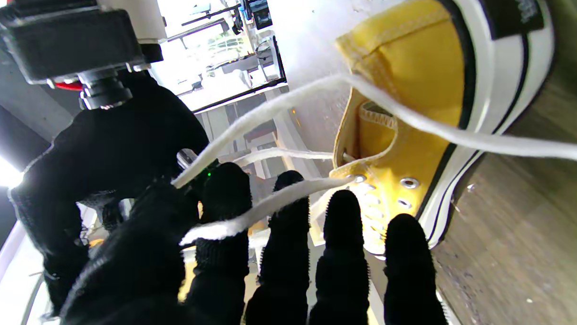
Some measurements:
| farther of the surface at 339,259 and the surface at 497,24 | the surface at 339,259 |
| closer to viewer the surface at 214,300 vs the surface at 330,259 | the surface at 214,300 |
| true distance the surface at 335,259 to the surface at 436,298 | 3.9 centimeters |
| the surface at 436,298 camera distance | 9.7 centimeters |
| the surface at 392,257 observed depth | 10.7 centimeters |
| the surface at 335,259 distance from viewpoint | 10.8 centimeters |
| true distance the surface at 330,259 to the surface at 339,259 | 0.4 centimeters |
